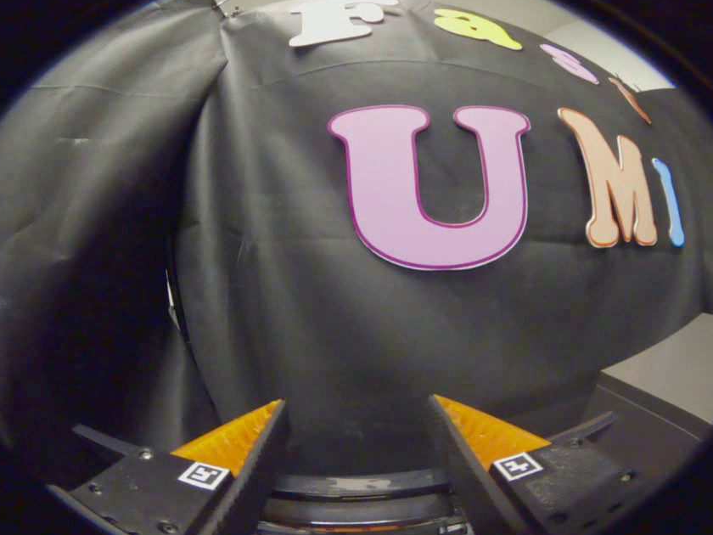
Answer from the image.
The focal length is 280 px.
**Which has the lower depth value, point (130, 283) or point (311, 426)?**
Closer: point (130, 283)

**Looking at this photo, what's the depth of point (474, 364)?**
It's 39.1 centimeters away.

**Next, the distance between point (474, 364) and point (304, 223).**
I'd say 36.7 centimeters.

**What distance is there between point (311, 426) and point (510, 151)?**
Looks like 61.8 centimeters.

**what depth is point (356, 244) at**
40.6 centimeters.

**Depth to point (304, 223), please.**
The camera is 40.9 centimeters from point (304, 223).

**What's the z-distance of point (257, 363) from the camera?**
I'd say 36.7 centimeters.

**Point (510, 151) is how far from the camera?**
Looks like 34.8 centimeters.

